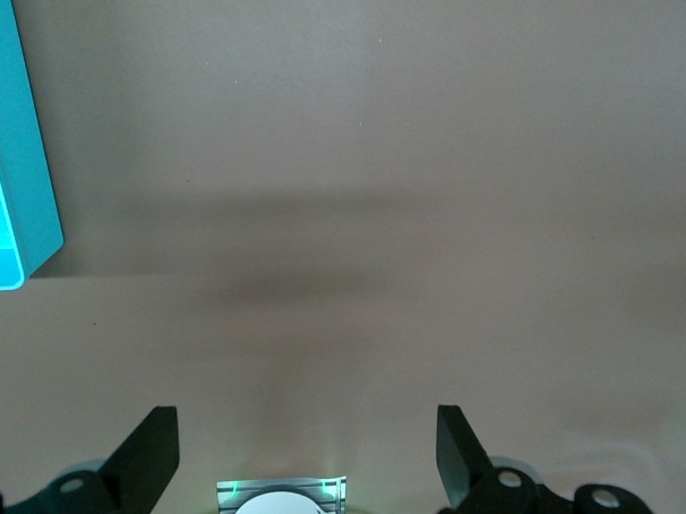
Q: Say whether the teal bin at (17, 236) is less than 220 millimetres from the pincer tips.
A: no
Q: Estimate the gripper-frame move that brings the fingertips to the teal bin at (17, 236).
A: left: 296 millimetres, then up: 51 millimetres, then forward: 258 millimetres
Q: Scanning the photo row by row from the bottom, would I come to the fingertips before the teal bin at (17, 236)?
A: yes
